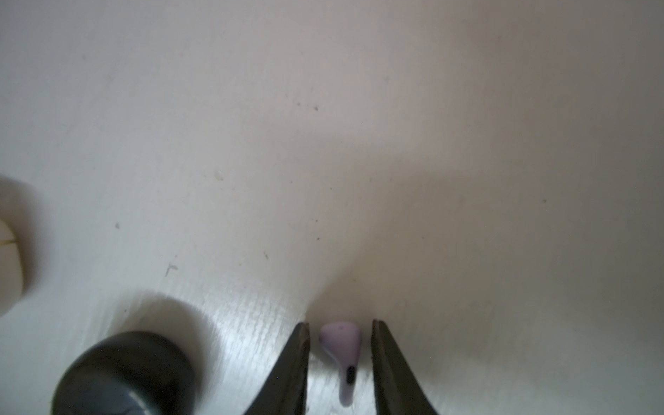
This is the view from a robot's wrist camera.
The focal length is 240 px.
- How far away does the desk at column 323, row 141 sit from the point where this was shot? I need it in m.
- 0.095 m
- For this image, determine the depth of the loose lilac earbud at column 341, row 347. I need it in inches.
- 3.6 in
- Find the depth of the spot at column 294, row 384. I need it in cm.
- 6.8 cm
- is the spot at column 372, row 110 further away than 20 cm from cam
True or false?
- false
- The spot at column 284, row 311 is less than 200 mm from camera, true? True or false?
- true
